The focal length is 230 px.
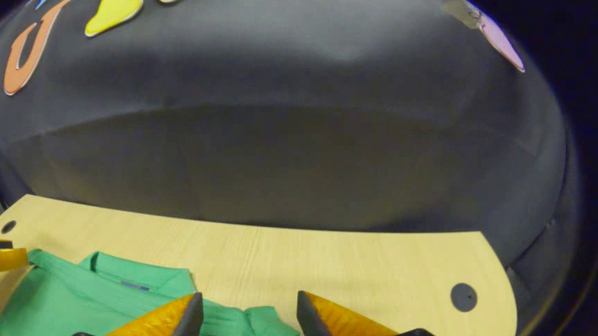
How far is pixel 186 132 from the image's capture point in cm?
22.8

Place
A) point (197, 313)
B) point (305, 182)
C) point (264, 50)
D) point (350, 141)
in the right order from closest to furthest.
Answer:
1. point (197, 313)
2. point (264, 50)
3. point (350, 141)
4. point (305, 182)

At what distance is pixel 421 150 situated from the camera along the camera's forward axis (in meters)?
0.247

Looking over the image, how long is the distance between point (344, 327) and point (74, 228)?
410 mm

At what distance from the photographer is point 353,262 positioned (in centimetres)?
24.0

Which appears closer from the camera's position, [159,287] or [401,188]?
[159,287]

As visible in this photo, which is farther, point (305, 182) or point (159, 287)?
point (305, 182)

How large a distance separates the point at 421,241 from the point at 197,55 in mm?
389

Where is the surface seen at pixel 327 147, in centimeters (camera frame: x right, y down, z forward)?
(3.2, -2.6, 24.4)

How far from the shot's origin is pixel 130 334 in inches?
2.06

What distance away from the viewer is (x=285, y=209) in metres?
0.286

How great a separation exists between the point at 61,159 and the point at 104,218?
16.0cm

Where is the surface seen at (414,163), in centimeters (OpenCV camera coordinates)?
(14.8, -1.2, 25.5)

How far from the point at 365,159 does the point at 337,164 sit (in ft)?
0.111

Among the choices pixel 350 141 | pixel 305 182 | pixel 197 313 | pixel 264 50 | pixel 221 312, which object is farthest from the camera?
pixel 305 182

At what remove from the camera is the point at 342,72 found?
0.671 ft

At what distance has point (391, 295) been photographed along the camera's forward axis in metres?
0.191

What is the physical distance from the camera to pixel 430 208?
291 mm

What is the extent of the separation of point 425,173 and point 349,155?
114 millimetres

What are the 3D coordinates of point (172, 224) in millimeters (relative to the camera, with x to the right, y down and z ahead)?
(-177, 88, 269)

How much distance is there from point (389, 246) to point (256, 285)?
0.184 meters

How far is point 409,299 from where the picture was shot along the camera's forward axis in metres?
0.184

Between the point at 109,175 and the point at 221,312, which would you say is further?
the point at 109,175
